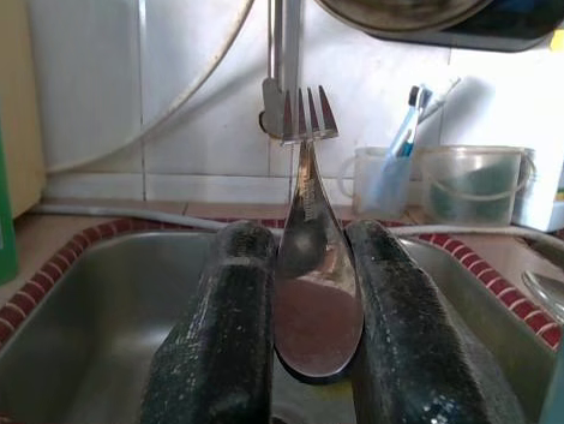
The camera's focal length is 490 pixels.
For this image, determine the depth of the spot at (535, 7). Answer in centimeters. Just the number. 55.2
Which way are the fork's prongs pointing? Upward
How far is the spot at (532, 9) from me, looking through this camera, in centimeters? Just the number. 55.1
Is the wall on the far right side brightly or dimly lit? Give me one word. Brightly
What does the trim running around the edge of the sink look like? It is a band of small dark red tiles separated by pale lines.
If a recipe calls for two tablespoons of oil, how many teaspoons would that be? Six teaspoons
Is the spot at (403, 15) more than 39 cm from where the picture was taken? Yes.
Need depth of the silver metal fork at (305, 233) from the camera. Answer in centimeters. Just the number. 10.3
